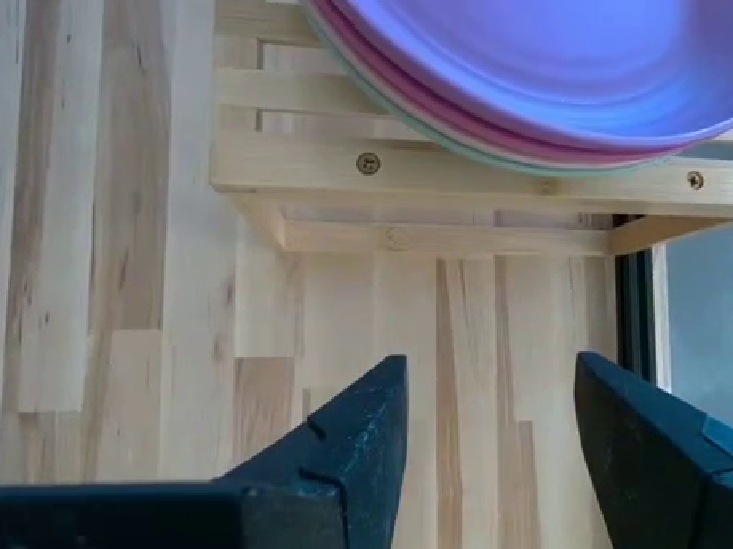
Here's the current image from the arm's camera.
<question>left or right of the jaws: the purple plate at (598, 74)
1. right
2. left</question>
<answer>1. right</answer>
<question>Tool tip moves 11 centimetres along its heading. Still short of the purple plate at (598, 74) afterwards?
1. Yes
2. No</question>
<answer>2. No</answer>
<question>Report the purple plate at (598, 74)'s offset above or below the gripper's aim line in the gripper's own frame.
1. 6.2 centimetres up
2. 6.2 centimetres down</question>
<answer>1. 6.2 centimetres up</answer>
